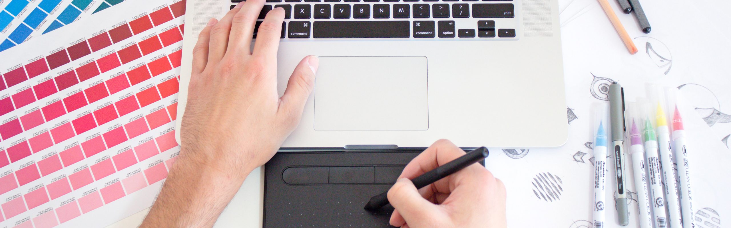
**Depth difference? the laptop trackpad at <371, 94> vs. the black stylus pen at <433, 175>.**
4.5 inches

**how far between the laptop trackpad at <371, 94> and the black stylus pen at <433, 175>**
5.6 inches

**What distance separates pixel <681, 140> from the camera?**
19.0 inches

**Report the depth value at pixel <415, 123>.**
19.2 inches

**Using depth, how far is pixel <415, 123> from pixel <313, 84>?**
4.3 inches

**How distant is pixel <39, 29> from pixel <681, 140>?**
27.2 inches

